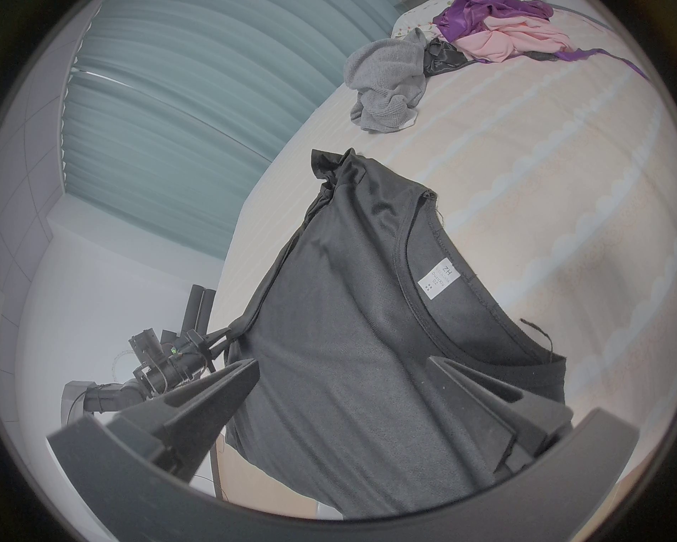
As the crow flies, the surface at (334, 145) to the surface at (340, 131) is 2.2 in.
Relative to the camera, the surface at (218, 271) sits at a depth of 88.6 in.
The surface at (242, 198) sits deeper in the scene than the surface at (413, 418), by 60.0 in.
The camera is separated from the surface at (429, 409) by 4.1 in.
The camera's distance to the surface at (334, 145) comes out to 15.7 in.
